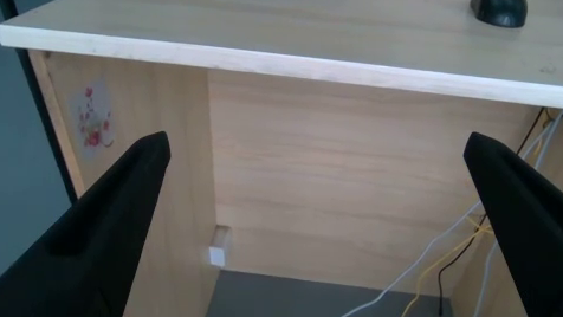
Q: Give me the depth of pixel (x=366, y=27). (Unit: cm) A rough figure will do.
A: 37
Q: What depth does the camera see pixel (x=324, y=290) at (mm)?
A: 1142
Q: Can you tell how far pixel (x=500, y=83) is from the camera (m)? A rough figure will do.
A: 0.29
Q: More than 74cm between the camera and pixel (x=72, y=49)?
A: No.
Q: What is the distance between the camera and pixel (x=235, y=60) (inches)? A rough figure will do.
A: 12
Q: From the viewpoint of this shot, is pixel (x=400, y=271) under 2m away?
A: Yes.
